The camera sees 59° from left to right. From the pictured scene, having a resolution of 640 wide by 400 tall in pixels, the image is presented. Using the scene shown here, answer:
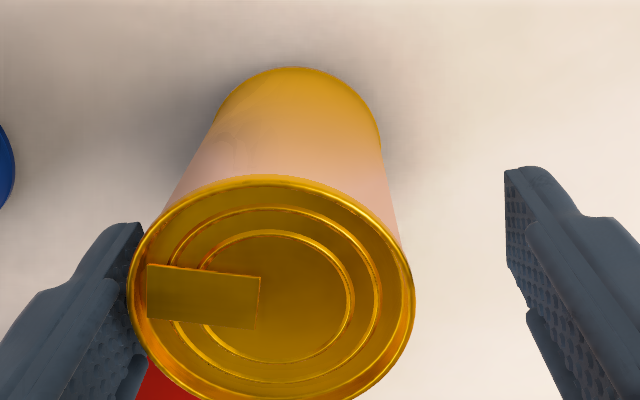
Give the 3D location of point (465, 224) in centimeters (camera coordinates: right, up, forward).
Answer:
(5.6, -0.9, 21.8)

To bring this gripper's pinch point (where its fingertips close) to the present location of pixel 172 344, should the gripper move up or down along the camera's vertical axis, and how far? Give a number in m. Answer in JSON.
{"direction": "down", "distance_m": 0.022}

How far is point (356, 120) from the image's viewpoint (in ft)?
0.548

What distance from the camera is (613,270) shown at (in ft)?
0.322

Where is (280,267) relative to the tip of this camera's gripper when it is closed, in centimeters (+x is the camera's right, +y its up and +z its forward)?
(-1.0, -0.3, -3.2)

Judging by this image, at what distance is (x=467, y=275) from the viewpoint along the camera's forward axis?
229 mm

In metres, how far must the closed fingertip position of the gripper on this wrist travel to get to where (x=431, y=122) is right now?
0.072

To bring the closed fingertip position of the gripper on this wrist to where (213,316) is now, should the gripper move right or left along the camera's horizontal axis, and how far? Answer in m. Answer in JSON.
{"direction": "left", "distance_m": 0.025}

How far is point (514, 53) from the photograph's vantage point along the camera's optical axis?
7.47 inches

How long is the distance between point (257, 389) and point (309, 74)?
3.98 inches

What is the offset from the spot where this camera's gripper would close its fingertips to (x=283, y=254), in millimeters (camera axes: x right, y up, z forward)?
(-9, 0, -34)

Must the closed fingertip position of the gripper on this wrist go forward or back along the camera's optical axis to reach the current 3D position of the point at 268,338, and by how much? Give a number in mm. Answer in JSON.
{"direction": "back", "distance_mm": 24}

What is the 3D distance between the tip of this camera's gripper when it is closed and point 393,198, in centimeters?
6.7

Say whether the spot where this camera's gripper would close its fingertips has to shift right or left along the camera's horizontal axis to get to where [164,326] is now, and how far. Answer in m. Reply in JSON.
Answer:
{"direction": "left", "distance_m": 0.036}

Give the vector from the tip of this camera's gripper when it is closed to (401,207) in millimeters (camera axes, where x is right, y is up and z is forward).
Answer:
(29, 8, 63)

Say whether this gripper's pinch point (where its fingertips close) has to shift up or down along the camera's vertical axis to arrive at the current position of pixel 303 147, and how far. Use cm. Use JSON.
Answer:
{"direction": "up", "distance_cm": 2.3}

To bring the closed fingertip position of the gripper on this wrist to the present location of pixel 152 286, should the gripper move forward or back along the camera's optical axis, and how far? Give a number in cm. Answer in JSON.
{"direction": "back", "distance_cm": 3.2}

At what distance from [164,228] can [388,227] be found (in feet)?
0.152

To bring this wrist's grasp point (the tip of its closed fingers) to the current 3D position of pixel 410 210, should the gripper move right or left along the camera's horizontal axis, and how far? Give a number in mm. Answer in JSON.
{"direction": "right", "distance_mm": 33}

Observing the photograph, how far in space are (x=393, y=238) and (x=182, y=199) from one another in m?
0.042
